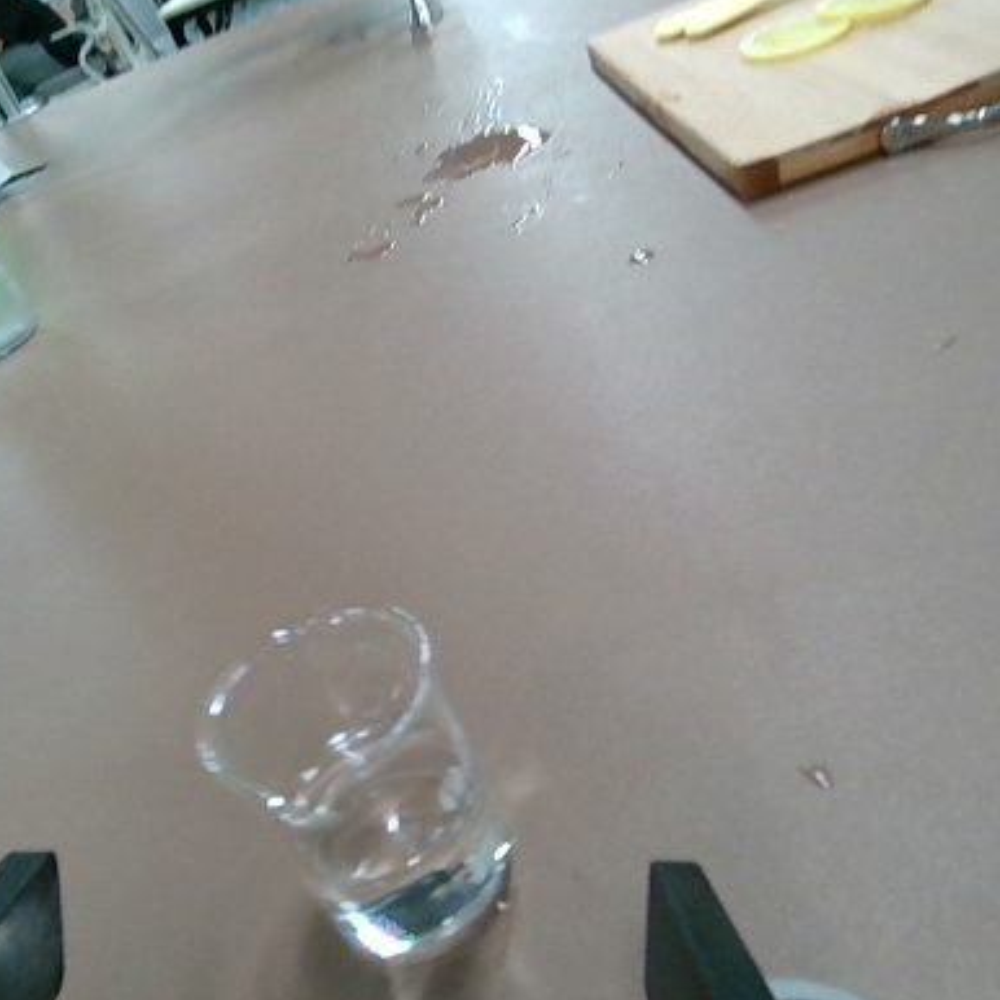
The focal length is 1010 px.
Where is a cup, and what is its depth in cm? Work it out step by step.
Location: (389, 814)
Edge pixels: (293, 846), (454, 716)
Apparent span = sqrt((454 - 293)^2 + (846 - 716)^2) = 207 px
True span: about 4.8 cm
Depth = focal length * true span / apparent span = 1010 * 4.8 / 207 = 23.4 cm
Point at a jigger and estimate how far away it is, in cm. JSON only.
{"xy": [431, 16], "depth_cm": 106.0}
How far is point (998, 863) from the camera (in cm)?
18.0
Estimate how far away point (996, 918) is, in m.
0.173
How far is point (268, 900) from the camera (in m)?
0.231
